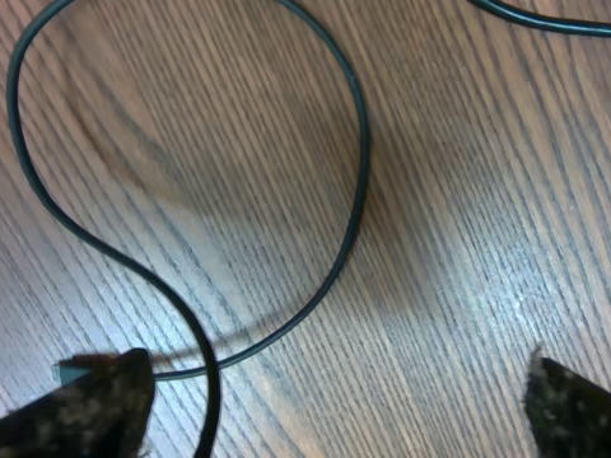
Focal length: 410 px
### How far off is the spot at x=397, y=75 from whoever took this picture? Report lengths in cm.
It's roughly 15.8 cm from the lens.

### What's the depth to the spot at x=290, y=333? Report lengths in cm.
18.0 cm, roughly.

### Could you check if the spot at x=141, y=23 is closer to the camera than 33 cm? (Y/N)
Y

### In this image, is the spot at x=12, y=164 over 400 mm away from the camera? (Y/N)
N

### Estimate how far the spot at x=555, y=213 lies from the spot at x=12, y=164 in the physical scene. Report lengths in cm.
Straight line: 22.6 cm.

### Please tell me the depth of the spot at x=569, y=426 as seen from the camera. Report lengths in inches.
Roughly 2.9 in.

